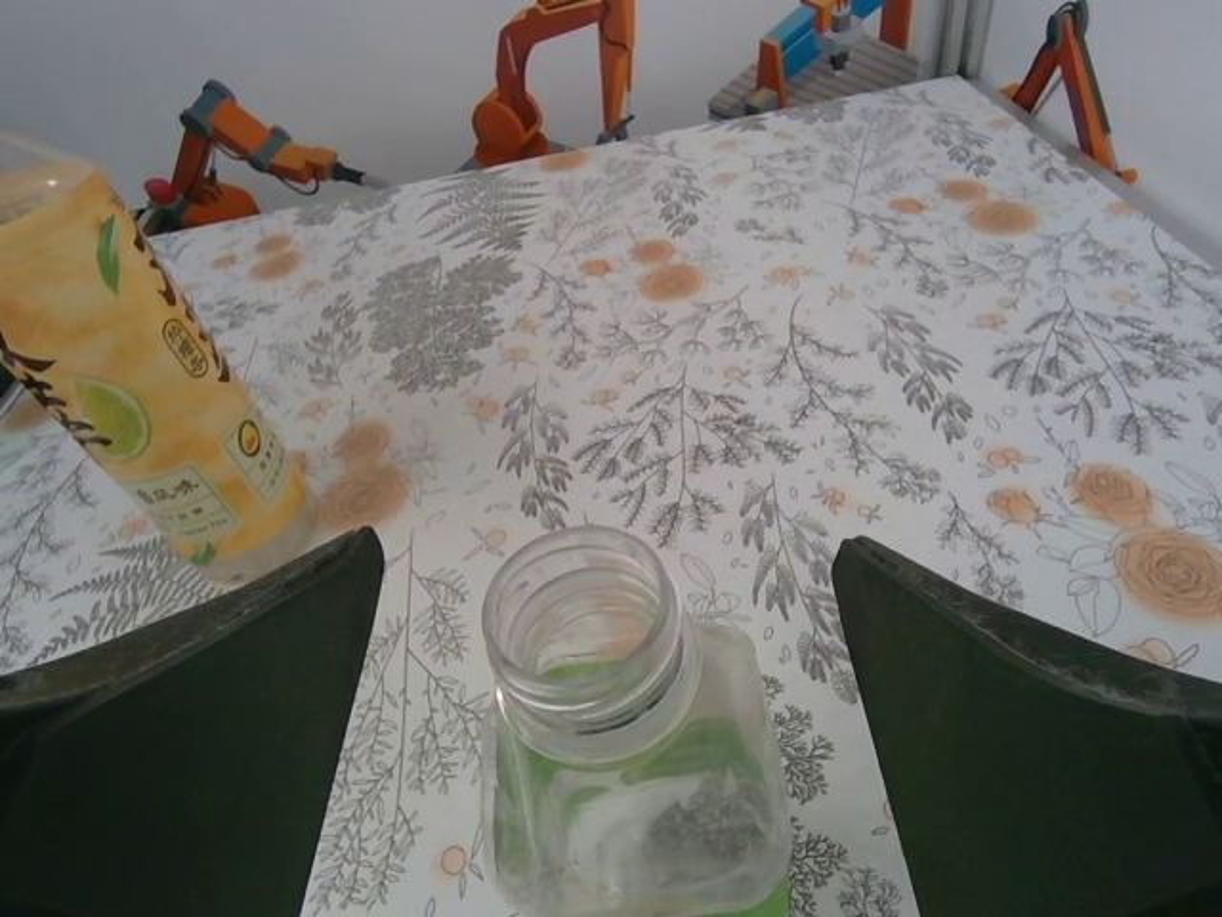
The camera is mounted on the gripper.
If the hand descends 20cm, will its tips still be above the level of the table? No
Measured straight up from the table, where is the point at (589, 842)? 11.7cm
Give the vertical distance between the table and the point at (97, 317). 13.7cm
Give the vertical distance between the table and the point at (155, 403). 10.1cm
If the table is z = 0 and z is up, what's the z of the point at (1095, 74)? 2.7cm
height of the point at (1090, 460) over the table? 0.0cm
